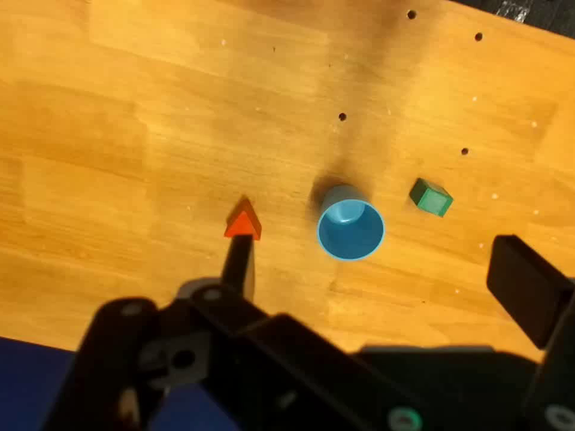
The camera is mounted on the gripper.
### Could you estimate how much farther the green block at pixel (432, 199) is from the camera than the spot at pixel (431, 406)?
0.470 m

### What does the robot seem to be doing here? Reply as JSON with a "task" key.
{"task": "tabletop manipulation of small objects, possibly picking up a block"}

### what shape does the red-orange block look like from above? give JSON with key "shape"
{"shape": "triangle"}

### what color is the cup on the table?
Light blue

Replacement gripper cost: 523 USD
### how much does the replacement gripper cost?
The replacement gripper costs 523 USD.

